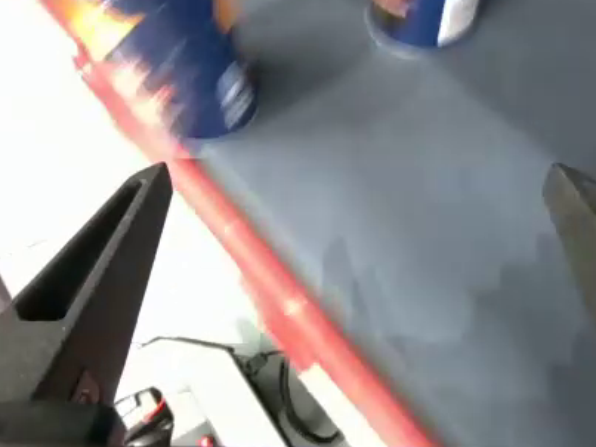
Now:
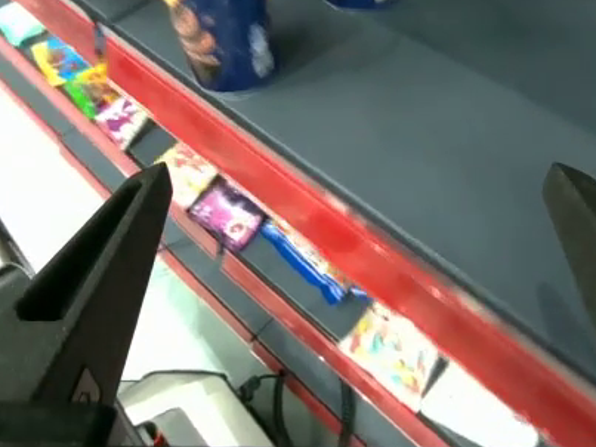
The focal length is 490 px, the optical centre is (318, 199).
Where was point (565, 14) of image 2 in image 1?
out of view
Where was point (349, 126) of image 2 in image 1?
[382, 238]
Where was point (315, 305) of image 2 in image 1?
hidden
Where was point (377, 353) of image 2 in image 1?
hidden
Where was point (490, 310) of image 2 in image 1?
out of view
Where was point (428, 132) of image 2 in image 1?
[486, 262]
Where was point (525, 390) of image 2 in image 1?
out of view
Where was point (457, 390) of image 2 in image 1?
hidden
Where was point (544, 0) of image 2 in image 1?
out of view
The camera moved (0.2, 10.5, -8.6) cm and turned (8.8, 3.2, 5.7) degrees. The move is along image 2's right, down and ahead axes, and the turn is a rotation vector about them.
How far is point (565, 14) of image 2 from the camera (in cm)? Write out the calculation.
In image 1: out of view, so can't triangulate
Depth by eye ≈ 38.2 cm
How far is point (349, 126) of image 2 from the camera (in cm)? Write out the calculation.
In image 1: (382, 238)
Lens distortion: small
With the camera's turn undone = (382, 238) rotated by (-8.8, -3.2, -5.7) degrees = (363, 309)
Parallax in y = 309 - 126 = 183 px
Pixels from centre = 309 - 199 = 110 px
Depth = (focal length · move down - pixels from centre · move ahead) / parallax = (490 · 10.5 - 110 · (-8.6)) / 183 = (5145 - (-946)) / 183 = 6091 / 183 = 33.3 cm
